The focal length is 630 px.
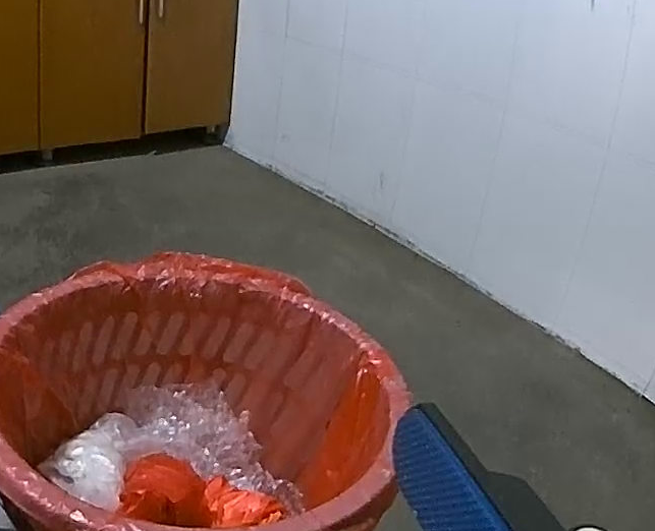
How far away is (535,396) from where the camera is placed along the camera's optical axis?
1.289 metres

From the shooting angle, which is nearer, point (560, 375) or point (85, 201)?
point (560, 375)

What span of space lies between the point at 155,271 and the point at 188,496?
0.183 m

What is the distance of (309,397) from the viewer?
1.580ft

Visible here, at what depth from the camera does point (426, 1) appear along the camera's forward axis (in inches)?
63.01

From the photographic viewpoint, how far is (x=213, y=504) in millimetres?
417

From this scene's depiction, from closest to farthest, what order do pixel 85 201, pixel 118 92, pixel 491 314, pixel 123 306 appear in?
1. pixel 123 306
2. pixel 491 314
3. pixel 85 201
4. pixel 118 92

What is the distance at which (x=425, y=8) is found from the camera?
5.279 ft

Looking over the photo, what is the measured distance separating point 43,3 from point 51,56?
17.9 cm

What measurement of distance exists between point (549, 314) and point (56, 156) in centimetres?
168.3

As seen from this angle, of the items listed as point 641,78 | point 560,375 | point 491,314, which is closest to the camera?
point 641,78

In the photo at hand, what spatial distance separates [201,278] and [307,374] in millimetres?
113

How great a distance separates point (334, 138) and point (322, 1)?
43.9 cm

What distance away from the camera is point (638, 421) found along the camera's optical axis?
1.251m

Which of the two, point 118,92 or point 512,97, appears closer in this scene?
point 512,97

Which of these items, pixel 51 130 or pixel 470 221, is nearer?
pixel 470 221

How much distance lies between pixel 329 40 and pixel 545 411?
50.09 inches

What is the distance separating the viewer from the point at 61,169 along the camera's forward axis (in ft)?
6.409

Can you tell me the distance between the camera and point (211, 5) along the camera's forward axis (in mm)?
2087

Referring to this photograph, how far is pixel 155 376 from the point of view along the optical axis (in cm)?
50.1

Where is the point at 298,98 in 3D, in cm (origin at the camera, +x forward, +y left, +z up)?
(206.3, 8.2, 55.7)

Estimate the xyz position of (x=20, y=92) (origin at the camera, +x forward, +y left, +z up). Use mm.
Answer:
(1747, 941, 553)

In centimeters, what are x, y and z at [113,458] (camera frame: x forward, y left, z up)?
(40.7, 14.3, -13.7)
